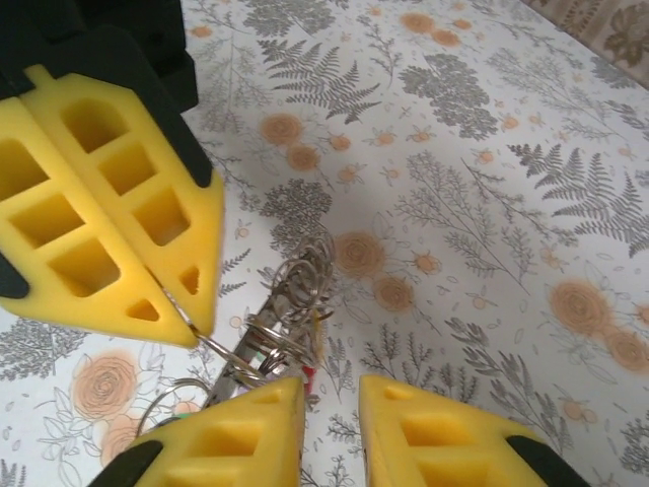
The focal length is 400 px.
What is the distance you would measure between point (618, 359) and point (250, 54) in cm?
43.4

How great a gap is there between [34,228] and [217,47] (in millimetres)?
410

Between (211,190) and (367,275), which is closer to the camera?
(211,190)

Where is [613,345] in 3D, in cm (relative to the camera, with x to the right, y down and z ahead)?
(20.8, 7.4, 28.4)

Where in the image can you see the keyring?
(298, 283)

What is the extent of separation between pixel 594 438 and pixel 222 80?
43.1cm

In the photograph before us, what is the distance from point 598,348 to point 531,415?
0.250ft

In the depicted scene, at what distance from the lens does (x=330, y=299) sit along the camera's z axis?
0.291 metres

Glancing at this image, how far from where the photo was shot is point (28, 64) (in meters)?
0.078

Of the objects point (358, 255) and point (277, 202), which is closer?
point (358, 255)

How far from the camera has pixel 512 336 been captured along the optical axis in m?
0.284

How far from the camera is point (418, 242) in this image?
1.046 ft

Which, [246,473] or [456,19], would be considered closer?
[246,473]

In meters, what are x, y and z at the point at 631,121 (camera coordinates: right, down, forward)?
(0.315, -0.126, 0.406)

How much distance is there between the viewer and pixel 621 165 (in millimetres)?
374

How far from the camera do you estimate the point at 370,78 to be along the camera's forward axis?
41.6 cm

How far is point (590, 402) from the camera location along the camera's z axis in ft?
0.865

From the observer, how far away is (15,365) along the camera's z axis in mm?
256
